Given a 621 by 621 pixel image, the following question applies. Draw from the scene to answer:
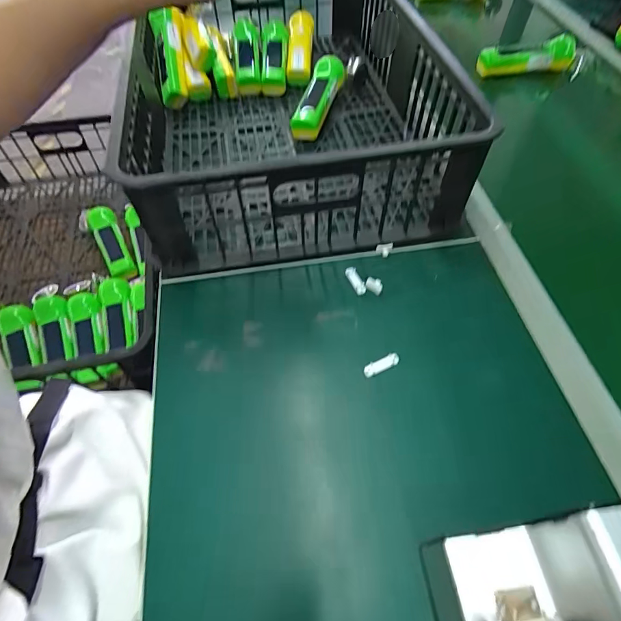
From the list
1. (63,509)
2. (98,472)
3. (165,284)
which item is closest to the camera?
(63,509)

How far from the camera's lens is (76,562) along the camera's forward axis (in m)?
0.324

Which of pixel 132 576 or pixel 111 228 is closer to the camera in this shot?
pixel 132 576

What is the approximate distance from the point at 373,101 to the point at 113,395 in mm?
612

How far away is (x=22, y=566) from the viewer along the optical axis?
300mm

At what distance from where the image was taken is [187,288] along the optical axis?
18.89 inches

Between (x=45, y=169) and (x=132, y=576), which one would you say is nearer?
(x=132, y=576)

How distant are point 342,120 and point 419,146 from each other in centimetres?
30.9

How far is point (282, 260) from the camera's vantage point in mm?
482

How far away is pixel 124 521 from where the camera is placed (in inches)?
14.30

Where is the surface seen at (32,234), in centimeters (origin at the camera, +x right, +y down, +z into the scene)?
(-56.3, -15.4, 80.6)

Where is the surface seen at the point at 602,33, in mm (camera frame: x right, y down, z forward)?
(671, -637, 916)

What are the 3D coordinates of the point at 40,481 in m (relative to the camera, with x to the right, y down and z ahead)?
(-0.239, 0.152, 0.353)

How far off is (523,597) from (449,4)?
1.331 meters

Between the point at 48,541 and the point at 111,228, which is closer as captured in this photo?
the point at 48,541

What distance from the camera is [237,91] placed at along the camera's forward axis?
28.17 inches

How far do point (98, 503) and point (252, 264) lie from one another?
28.9cm

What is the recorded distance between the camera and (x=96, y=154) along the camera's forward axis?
89.7cm

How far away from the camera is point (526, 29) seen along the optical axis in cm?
108.8

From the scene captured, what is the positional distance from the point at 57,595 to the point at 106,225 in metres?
0.654

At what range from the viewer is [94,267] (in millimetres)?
789

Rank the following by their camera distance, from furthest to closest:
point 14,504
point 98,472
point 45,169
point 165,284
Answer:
1. point 45,169
2. point 165,284
3. point 98,472
4. point 14,504

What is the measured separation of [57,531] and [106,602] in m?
0.071
